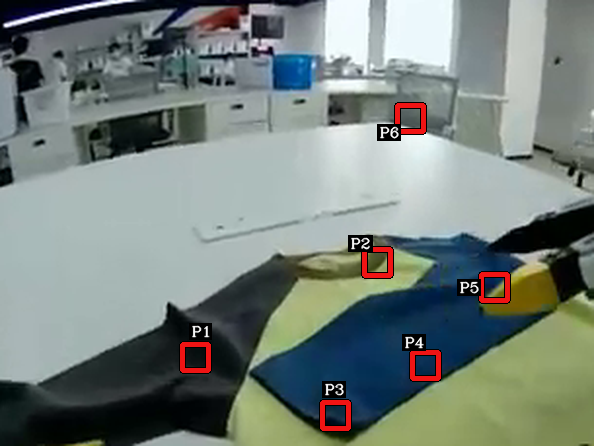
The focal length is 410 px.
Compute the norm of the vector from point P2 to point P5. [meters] 0.126
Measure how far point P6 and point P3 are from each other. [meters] 2.813
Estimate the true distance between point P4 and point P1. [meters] 0.175
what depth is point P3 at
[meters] 0.239
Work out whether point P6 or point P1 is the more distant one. point P6
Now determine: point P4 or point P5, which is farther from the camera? point P5
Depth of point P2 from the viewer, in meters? 0.427
